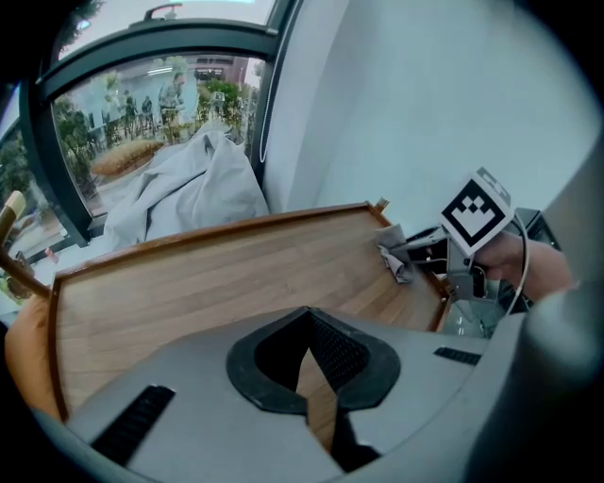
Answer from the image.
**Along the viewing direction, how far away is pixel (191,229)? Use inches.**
12.2 inches.

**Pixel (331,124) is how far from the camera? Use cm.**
29.5 centimetres.

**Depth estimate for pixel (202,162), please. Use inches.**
13.6 inches.

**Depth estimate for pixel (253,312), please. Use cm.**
13.6 centimetres.

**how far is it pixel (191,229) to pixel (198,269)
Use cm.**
24.3 centimetres.

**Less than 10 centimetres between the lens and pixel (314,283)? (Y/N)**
N.

